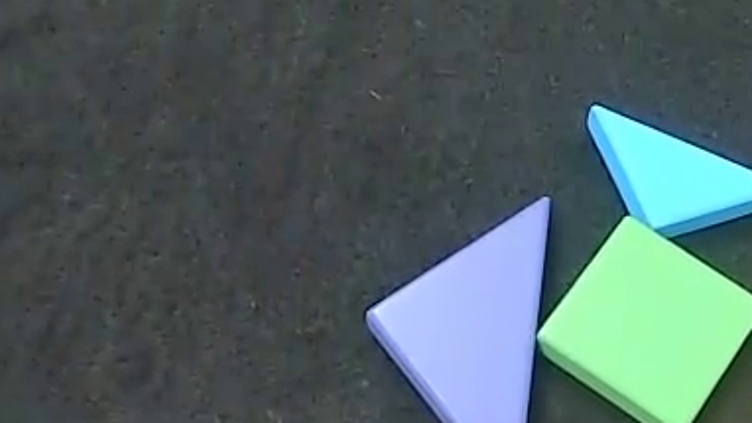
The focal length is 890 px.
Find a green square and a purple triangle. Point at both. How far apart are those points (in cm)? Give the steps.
Green square: pixel (652, 321), depth: about 18.0 cm
Purple triangle: pixel (469, 333), depth: about 17.6 cm
Difference in the image plane: about 3.7 cm
Depth difference = 18.0 - 17.6 = 0.4 cm
Total distance = sqrt(difference in the image plane^2 + depth difference^2) = sqrt(3.7^2 + 0.4^2) = 3.7 cm
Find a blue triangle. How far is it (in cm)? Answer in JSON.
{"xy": [680, 174], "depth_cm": 19.5}
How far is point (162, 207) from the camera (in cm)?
19.2
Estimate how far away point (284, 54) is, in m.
0.209
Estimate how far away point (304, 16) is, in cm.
21.4
